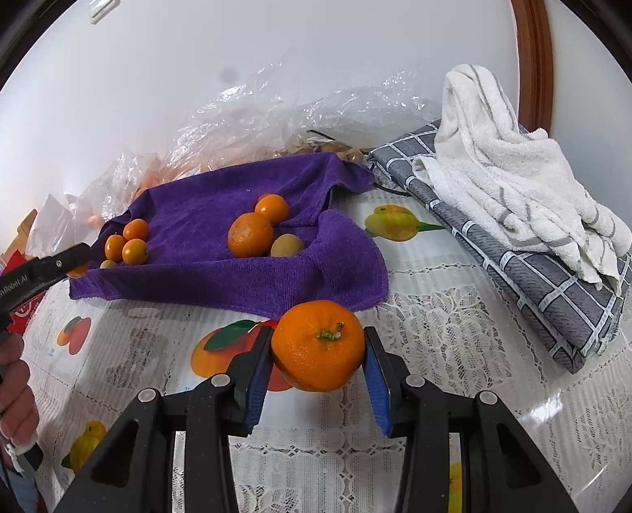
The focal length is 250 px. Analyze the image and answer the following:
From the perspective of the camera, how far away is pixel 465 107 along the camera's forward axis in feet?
0.611

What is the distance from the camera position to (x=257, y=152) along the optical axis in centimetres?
32.9

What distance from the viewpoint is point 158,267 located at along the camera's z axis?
6.91 inches

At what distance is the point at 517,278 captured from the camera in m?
0.128

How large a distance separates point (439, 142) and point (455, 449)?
0.309 metres

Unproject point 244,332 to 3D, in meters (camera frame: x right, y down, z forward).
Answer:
(-0.049, 0.052, 0.162)

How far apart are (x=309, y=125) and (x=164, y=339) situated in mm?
283

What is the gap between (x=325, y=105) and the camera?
278 mm

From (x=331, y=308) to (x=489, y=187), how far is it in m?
0.166

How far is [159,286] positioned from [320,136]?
28.5 cm

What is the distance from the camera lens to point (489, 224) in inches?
6.35

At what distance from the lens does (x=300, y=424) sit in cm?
11.0

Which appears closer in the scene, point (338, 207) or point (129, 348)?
point (129, 348)

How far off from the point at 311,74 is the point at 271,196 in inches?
10.24

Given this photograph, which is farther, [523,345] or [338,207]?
[338,207]

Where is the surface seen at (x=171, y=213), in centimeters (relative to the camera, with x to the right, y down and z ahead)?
(-21.5, -6.7, 32.9)

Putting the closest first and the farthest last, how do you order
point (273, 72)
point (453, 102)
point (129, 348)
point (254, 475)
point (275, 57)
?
point (254, 475), point (129, 348), point (453, 102), point (273, 72), point (275, 57)

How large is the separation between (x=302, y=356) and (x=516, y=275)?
0.483ft

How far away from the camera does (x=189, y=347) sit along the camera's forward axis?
15.7 centimetres

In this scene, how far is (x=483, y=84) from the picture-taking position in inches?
6.44

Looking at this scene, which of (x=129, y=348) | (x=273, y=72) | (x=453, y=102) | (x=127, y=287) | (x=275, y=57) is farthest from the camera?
(x=275, y=57)

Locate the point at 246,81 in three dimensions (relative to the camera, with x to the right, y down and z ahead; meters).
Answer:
(-0.117, -0.298, 0.339)
